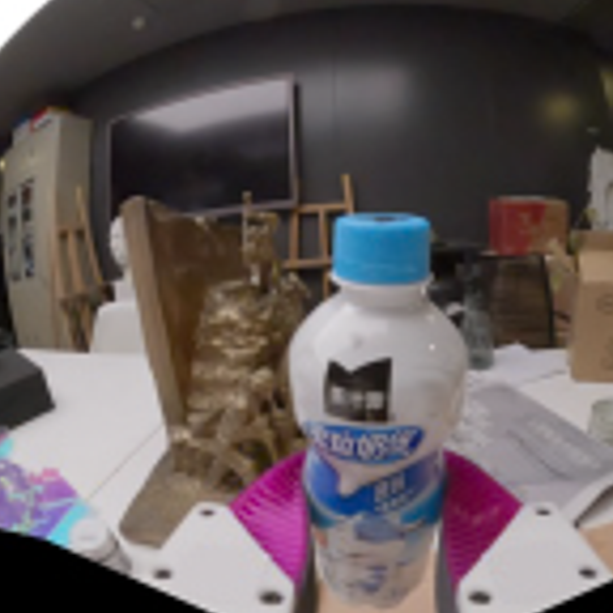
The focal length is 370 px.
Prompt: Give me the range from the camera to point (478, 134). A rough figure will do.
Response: 202 cm

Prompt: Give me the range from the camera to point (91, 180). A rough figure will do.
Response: 261 cm

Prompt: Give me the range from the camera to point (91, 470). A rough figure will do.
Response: 50 cm

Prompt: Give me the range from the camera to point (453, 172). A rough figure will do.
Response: 211 cm

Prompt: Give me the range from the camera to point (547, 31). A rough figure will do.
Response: 172 cm

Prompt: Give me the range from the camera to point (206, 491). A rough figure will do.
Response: 42 cm

